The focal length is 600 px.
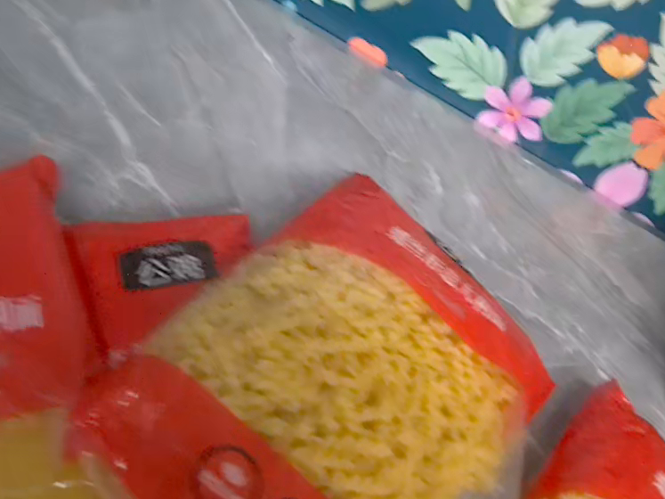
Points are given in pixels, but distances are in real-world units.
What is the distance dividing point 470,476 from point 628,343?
8.95 inches

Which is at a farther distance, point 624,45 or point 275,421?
point 624,45

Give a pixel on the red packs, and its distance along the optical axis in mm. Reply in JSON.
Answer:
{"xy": [341, 380], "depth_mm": 241}

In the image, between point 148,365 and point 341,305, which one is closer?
point 148,365

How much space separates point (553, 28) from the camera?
0.448 meters

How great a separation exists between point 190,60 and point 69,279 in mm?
190

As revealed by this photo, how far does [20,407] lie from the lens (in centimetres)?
21.9

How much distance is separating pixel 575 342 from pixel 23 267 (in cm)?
32.0

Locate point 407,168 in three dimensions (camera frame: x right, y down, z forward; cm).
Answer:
(5.5, -5.2, 41.8)

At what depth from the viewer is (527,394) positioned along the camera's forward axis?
0.290 m

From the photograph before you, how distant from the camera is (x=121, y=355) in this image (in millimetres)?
253

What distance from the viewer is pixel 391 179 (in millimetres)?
408

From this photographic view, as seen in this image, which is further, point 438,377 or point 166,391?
point 438,377

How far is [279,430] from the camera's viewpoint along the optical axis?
0.217 m

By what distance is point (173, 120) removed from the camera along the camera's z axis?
365mm

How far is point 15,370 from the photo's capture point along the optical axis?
0.224 metres

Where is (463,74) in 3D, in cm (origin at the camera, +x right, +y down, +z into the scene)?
(11.1, -13.6, 49.2)

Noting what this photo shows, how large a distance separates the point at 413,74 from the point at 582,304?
227mm
